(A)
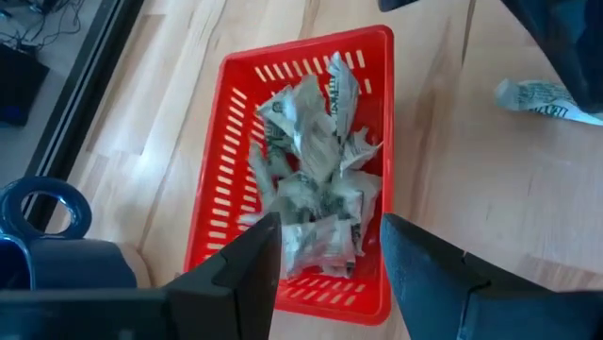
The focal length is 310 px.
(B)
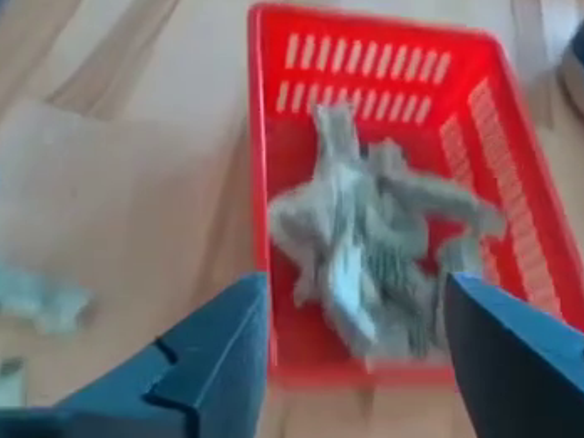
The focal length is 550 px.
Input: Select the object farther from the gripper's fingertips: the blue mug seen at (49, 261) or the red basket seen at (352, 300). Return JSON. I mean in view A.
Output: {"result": "blue mug"}
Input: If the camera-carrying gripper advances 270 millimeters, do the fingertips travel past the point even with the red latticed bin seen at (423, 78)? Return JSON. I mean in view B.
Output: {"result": true}
